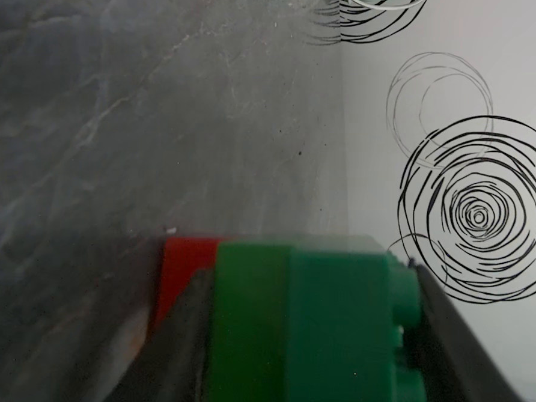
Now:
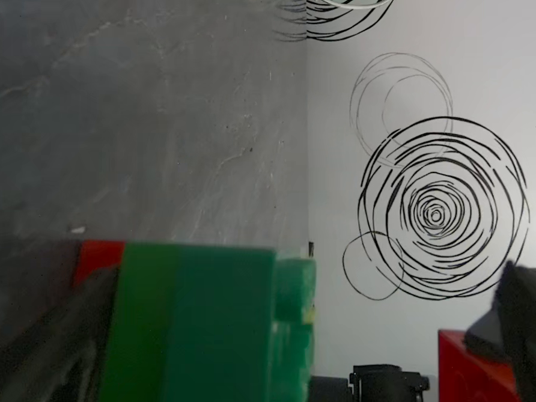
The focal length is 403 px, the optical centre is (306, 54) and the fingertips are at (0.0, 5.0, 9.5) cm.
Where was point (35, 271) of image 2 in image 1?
[141, 267]
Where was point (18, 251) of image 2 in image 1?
[130, 249]
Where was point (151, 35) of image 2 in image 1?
[219, 45]
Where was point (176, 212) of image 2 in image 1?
[243, 214]
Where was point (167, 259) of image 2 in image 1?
[276, 259]
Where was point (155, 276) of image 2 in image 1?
[263, 275]
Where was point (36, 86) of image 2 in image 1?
[138, 96]
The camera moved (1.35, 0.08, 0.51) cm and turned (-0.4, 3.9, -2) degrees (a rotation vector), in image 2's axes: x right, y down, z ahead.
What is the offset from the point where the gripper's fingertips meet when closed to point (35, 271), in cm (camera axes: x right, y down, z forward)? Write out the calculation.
In image 1: (141, 267)
Lens distortion: small
Corrected for the turn = (141, 267) rotated by (0.4, -3.9, 2) degrees = (101, 264)
Parallax in x = 101 - 35 = 66 px
Pixels from centre = 101 - 306 = -205 px
Depth = (focal length * move right - pixels from centre * move ahead) / parallax = (403 * 1.35 - (-205) * 0.51) / 66 = (544.05 - (-104.55)) / 66 = 648.6 / 66 = 9.8 cm
Right of the camera: about -6.6 cm
Down from the camera: about 4.9 cm
From the fingertips = (right, down, depth) - fingertips = (-6.6, 4.9, 9.8) - (0.0, 5.0, 9.5) = (-6.6, -0.1, 0.3) cm
Would closing now pinch that exact spot? no
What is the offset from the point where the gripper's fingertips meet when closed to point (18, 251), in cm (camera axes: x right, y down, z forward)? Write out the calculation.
In image 1: (130, 249)
Lens distortion: small
Corrected for the turn = (130, 249) rotated by (0.4, -3.9, 2) degrees = (90, 245)
Parallax in x = 90 - 18 = 72 px
Pixels from centre = 90 - 306 = -216 px
Depth = (focal length * move right - pixels from centre * move ahead) / parallax = (403 * 1.35 - (-216) * 0.51) / 72 = (544.05 - (-110.16)) / 72 = 654.21 / 72 = 9.1 cm
Right of the camera: about -6.5 cm
Down from the camera: about 4.1 cm
From the fingertips = (right, down, depth) - fingertips = (-6.5, 4.1, 9.1) - (0.0, 5.0, 9.5) = (-6.5, -0.9, -0.4) cm
Would closing now pinch that exact spot? no
